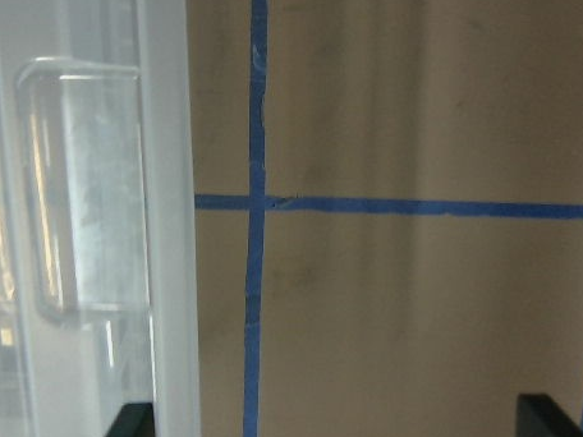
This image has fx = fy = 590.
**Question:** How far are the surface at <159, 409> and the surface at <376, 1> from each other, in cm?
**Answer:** 25.6 cm.

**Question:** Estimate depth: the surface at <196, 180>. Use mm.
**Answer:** 376 mm.

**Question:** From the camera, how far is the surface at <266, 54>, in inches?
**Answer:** 14.1 in.

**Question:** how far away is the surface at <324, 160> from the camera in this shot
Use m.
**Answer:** 0.375 m.

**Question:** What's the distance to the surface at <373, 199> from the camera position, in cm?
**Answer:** 38.3 cm.

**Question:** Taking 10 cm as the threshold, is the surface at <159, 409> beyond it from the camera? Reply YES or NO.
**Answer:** YES.

